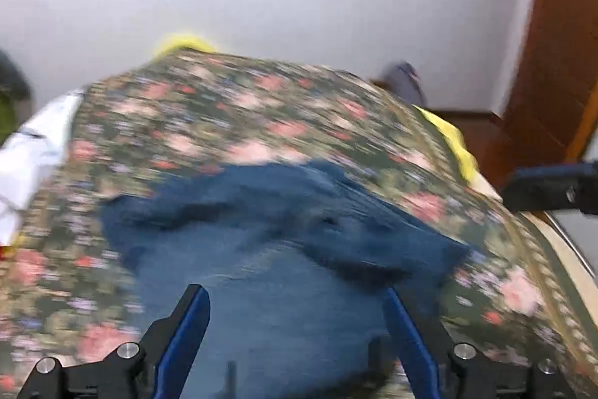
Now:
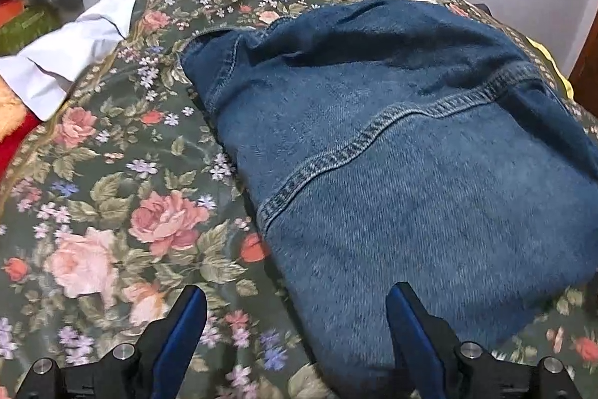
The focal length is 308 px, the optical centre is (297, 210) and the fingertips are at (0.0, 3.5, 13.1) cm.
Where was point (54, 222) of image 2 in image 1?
[25, 349]
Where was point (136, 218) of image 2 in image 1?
[82, 345]
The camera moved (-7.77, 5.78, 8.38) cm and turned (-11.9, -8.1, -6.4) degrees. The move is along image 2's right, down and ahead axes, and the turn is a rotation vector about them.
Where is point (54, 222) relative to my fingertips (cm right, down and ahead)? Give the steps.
Same point in image 1: (25, 349)
Lens distortion: too large to triangulate
Estimated depth ~ 17.9 cm
Right of the camera ~ -18.4 cm
Down from the camera ~ 0.9 cm
Offset = (right, down, depth) - fingertips = (-18.4, 0.9, 17.9) - (0.0, 3.5, 13.1) = (-18.4, -2.6, 4.8) cm
Is that point where the fingertips would close? no
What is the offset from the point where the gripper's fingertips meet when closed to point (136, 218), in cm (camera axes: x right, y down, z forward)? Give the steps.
Same point in image 1: (82, 345)
Lens distortion: too large to triangulate
Estimated depth ~ 21.7 cm
Right of the camera ~ -12.5 cm
Down from the camera ~ 0.6 cm
Offset = (right, down, depth) - fingertips = (-12.5, 0.6, 21.7) - (0.0, 3.5, 13.1) = (-12.5, -2.9, 8.6) cm
Is that point where the fingertips would close? no
